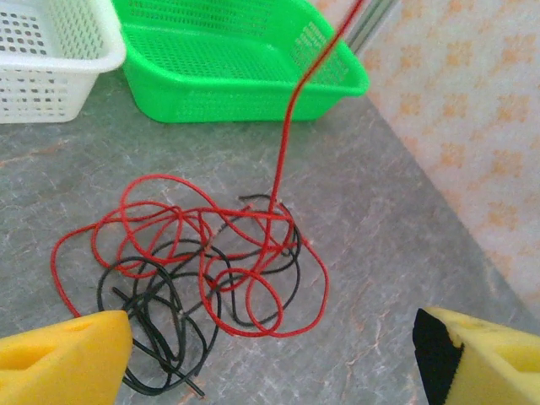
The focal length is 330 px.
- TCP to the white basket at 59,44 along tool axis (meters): 0.36
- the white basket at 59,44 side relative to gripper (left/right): left
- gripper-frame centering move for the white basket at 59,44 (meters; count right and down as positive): [-0.25, -0.07]
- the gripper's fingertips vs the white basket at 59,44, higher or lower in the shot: lower
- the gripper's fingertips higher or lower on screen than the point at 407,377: higher
